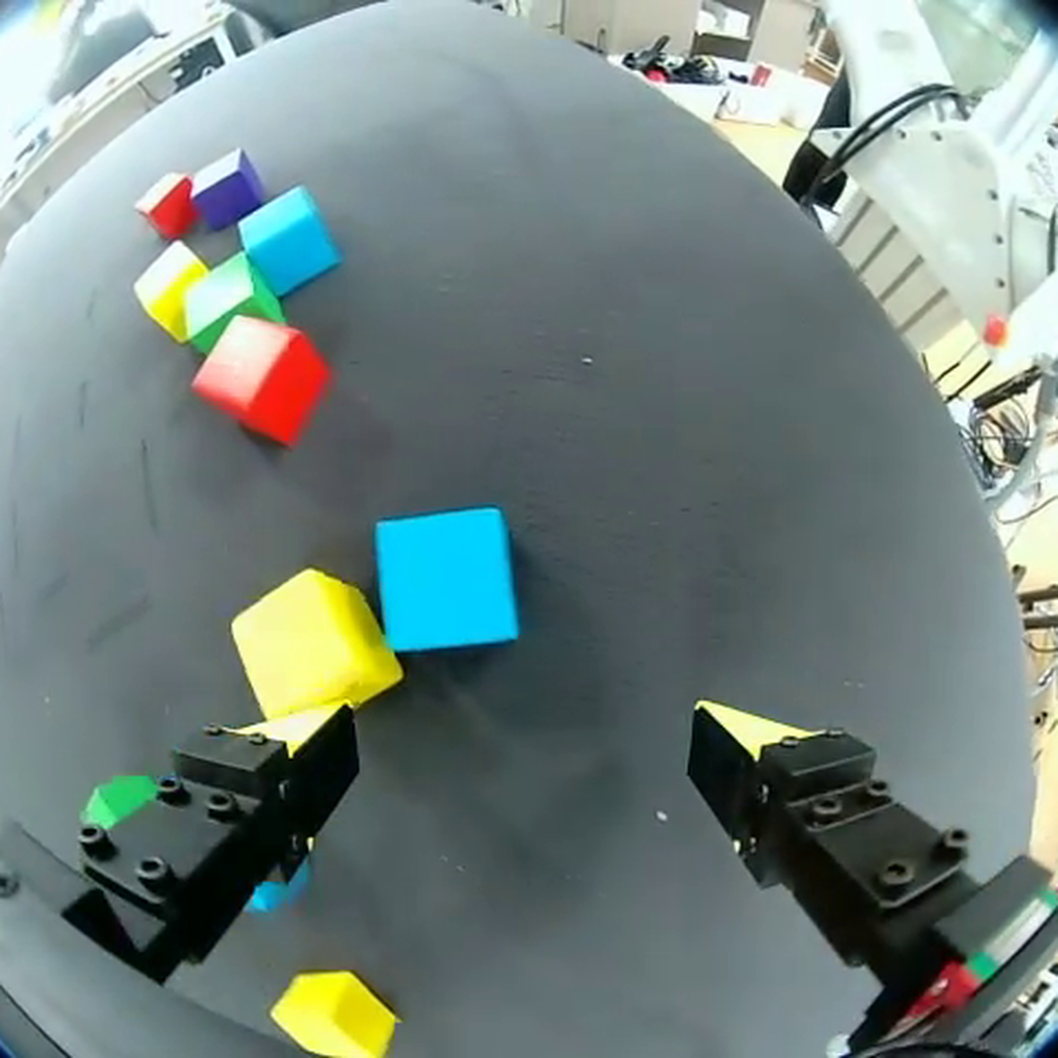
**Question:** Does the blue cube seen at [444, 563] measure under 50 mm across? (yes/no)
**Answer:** yes

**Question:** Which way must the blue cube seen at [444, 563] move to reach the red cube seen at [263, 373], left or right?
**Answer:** left

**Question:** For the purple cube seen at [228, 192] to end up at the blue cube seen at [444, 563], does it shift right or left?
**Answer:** right

